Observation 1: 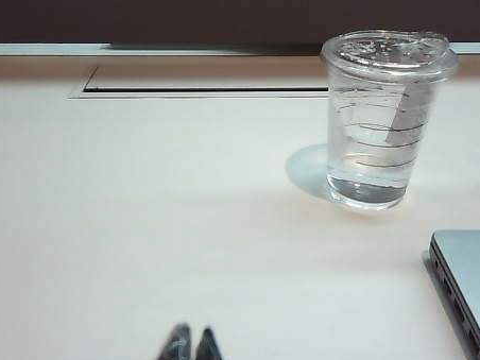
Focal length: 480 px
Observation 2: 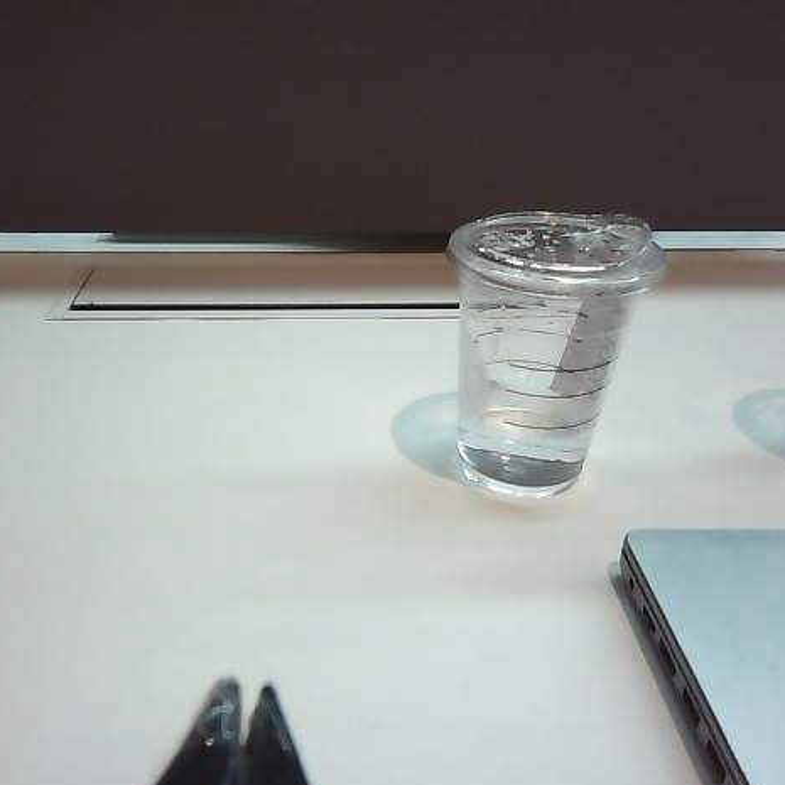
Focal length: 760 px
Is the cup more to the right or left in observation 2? right
